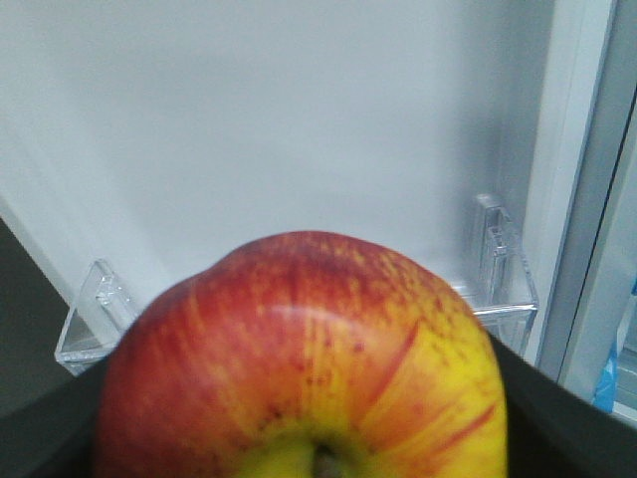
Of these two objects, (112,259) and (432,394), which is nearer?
(432,394)

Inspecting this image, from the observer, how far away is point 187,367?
0.069m

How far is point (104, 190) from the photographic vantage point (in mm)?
337

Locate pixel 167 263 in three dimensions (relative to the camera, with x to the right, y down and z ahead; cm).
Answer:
(-11.8, 3.2, 38.3)

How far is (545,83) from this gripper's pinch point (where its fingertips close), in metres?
0.164

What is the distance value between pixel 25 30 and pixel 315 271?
24.9 centimetres

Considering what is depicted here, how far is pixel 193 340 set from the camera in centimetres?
7.1

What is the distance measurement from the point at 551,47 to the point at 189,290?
190 millimetres

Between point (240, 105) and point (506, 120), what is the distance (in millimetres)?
160

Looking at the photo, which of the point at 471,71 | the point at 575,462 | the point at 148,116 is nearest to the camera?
the point at 575,462

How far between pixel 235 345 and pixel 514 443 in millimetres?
47

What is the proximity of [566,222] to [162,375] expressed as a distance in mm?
260

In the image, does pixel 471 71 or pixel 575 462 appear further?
pixel 471 71

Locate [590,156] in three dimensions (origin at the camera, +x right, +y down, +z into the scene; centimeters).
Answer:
(12.5, -3.0, 22.8)

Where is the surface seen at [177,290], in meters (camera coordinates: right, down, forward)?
(-0.023, 0.011, 0.081)

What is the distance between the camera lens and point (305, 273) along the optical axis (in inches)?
3.10

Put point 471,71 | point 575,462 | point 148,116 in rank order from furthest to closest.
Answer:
point 148,116, point 471,71, point 575,462

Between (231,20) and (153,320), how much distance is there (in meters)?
0.220

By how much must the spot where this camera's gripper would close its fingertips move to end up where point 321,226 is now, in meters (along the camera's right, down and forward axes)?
(0.002, -0.027, 0.253)

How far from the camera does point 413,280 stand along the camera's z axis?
0.277 feet

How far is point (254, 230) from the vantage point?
37.4cm

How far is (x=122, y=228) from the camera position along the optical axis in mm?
356

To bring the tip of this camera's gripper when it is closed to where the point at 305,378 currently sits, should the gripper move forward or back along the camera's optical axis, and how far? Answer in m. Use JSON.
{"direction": "back", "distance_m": 0.046}

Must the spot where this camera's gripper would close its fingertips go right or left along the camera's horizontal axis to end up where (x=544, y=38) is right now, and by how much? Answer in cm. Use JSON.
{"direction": "right", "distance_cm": 9.3}

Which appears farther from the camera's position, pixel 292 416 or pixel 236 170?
pixel 236 170

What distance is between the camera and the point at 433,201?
346 millimetres

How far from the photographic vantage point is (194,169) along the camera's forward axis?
1.121ft
